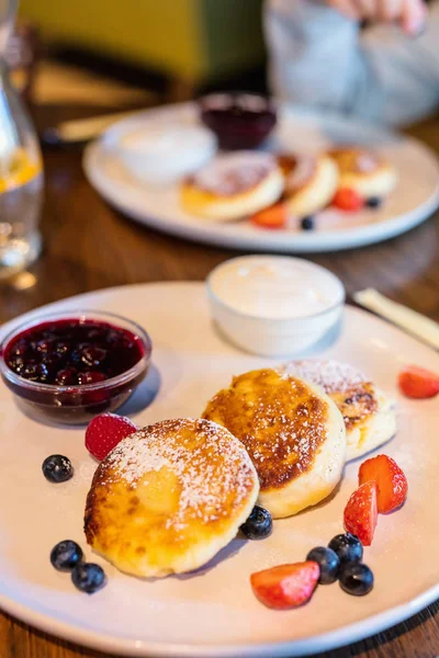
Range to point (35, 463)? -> approximately 18.1 inches
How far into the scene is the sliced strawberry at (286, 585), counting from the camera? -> approximately 15.3 inches
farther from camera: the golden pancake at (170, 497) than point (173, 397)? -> no
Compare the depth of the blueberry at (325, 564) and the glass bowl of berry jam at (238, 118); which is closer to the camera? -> the blueberry
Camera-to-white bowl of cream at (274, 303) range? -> approximately 21.3 inches
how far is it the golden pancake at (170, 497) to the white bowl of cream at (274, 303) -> approximately 6.4 inches
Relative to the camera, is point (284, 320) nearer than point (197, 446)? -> no
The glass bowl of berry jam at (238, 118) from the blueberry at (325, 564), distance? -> approximately 19.3 inches
